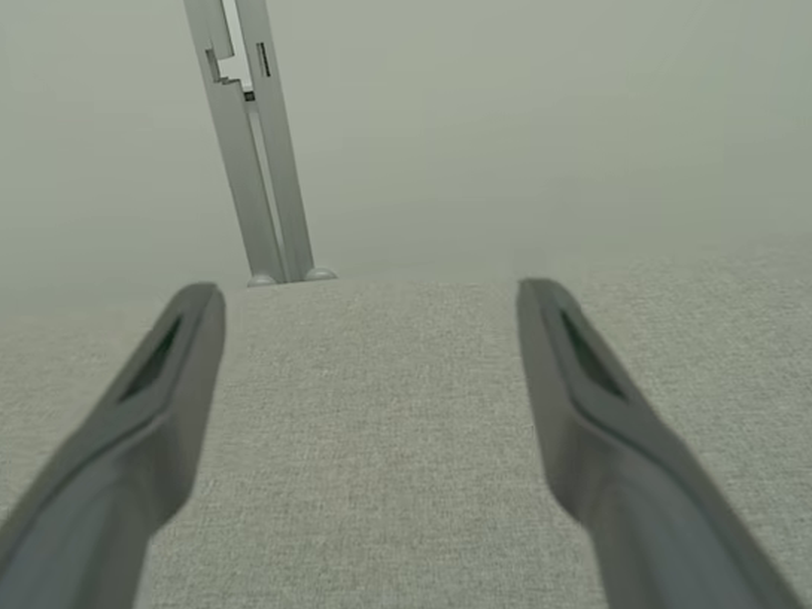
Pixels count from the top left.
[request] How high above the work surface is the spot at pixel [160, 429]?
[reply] approximately 17.7 cm
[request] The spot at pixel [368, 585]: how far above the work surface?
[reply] approximately 0.0 cm
